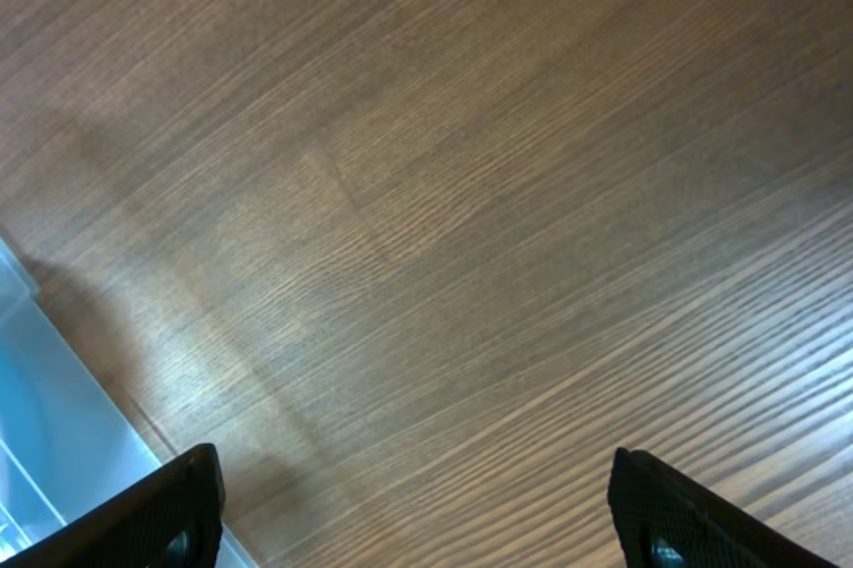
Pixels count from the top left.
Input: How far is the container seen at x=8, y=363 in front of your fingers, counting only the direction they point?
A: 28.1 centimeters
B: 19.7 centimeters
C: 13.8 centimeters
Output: B
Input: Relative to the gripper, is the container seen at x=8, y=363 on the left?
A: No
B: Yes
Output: B
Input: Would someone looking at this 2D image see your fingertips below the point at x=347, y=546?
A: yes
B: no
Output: B
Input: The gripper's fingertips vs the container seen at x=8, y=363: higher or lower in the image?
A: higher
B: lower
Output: B
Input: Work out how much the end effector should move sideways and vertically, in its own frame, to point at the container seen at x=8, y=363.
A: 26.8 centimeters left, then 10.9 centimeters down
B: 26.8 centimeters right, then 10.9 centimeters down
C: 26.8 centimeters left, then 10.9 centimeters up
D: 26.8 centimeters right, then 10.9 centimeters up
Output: A
